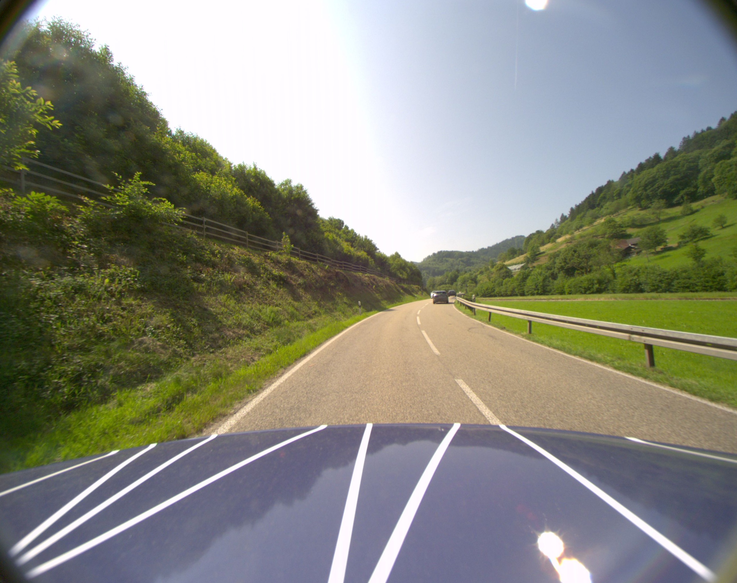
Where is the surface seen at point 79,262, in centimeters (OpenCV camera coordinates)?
(-626, -68, 557)

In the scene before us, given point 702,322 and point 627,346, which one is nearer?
point 627,346

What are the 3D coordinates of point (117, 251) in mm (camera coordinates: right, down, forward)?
(-6967, -1176, 7146)

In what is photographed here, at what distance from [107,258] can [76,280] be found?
4.78 feet

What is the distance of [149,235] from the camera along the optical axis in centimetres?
825

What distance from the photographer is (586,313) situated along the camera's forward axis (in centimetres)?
3481

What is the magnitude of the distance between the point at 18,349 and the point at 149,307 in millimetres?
2230

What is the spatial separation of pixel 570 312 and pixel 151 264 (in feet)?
150

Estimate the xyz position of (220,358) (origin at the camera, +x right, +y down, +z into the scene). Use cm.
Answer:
(-330, 141, 573)

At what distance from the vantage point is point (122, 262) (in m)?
6.97

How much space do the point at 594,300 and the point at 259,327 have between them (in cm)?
6867

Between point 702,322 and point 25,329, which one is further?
point 702,322

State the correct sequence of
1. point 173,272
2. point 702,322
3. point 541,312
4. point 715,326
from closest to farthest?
point 173,272 < point 715,326 < point 702,322 < point 541,312

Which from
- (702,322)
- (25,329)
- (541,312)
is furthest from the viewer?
(541,312)

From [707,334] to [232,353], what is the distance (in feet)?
99.2

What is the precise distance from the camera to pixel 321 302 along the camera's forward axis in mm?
15618

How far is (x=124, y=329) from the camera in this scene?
4792mm

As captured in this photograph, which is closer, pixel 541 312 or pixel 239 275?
pixel 239 275

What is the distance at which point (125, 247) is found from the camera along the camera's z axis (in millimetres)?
7098

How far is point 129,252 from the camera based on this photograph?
722 centimetres

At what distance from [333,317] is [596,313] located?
3653 centimetres

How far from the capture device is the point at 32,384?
3.40 meters

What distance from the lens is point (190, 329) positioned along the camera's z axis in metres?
5.97
